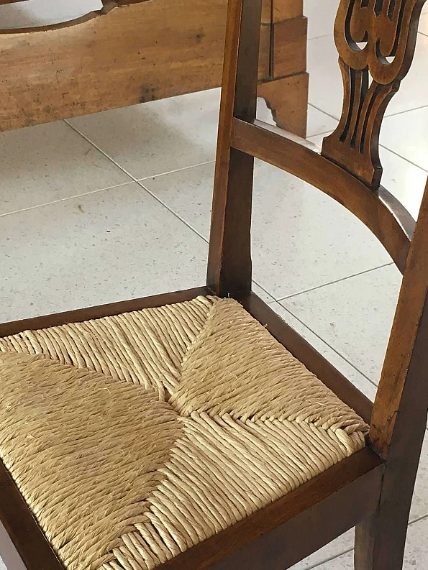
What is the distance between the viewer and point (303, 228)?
2.15 meters

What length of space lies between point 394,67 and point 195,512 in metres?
0.43

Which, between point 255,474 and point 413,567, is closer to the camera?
point 255,474

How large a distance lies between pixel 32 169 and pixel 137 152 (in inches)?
9.9

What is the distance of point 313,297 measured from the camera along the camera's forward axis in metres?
1.92

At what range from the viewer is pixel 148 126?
2596mm

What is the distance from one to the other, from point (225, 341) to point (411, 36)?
388 millimetres

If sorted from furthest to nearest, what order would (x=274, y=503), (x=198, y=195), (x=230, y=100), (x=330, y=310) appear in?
(x=198, y=195)
(x=330, y=310)
(x=230, y=100)
(x=274, y=503)

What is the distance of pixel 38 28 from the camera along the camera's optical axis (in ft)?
6.80

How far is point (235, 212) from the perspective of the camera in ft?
4.00

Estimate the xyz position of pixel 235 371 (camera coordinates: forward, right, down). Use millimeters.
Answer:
(1079, 23, 92)

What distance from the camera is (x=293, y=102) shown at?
239cm

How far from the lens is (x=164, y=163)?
2.42 m

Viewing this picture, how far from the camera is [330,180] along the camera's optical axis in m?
1.05

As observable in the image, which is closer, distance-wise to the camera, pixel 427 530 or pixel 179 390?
pixel 179 390

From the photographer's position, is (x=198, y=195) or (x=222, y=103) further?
(x=198, y=195)

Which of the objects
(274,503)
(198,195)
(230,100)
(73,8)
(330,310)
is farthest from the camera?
(73,8)

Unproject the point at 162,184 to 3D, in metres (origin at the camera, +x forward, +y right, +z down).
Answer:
(2.33, -0.12, -0.22)

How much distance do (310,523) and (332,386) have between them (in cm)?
20

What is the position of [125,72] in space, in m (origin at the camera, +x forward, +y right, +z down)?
(2.20, -0.19, -0.45)

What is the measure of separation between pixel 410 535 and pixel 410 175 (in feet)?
3.68

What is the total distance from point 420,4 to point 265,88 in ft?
4.76

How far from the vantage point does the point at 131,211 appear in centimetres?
221
